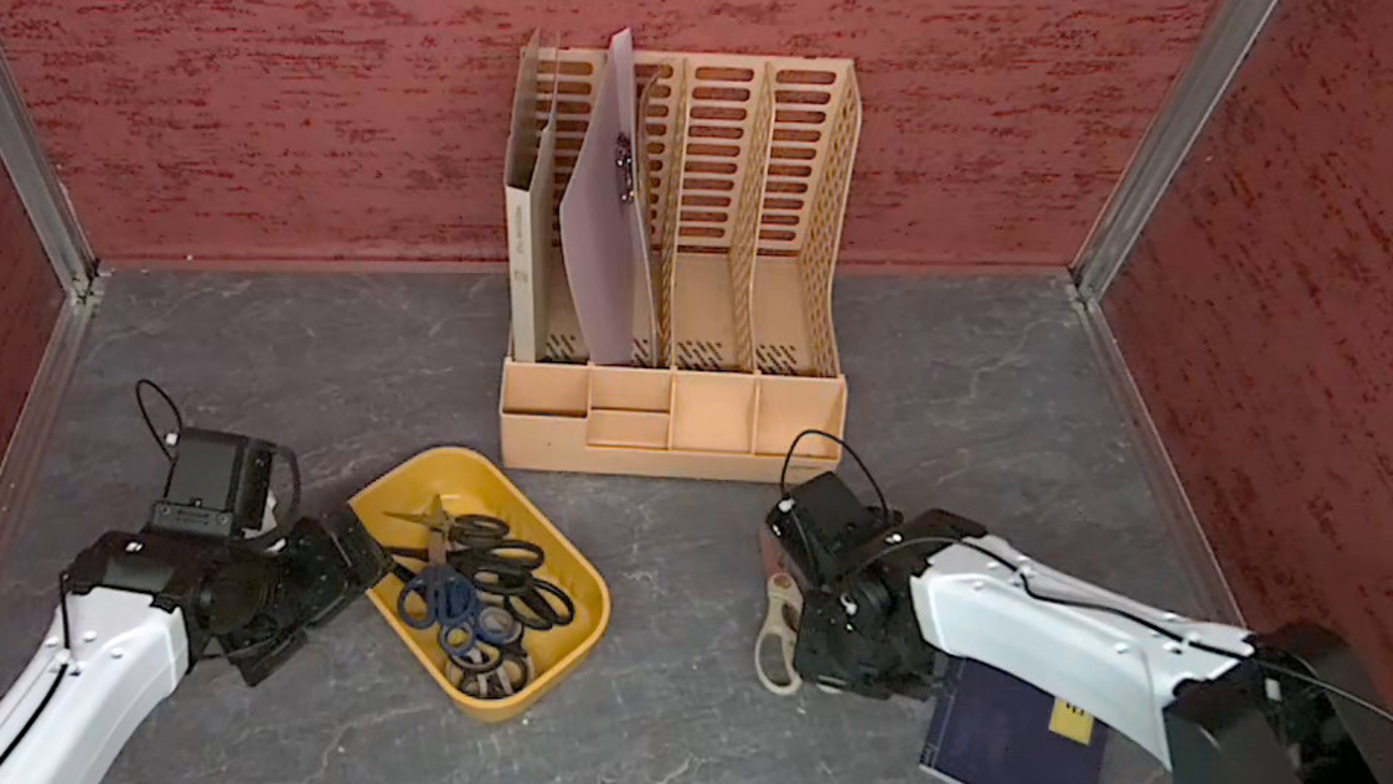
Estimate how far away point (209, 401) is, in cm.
111.3
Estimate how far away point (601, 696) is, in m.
0.915
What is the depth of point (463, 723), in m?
0.897
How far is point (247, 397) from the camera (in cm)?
111.9
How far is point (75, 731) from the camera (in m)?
0.496
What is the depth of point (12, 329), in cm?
113.8
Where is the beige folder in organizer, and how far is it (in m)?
(526, 303), 0.962 m
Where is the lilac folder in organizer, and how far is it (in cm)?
(615, 306), 109.9 cm
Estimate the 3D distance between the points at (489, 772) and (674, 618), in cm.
21.5
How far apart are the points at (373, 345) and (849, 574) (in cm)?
63.9
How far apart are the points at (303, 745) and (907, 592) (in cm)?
51.7
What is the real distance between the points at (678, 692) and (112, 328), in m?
0.727
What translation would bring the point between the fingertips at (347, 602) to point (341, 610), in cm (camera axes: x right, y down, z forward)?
1.3, -1.5, -9.4
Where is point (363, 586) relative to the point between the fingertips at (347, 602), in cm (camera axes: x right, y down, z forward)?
2.8, -3.1, -8.9
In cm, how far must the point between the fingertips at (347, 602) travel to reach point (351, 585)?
10.4
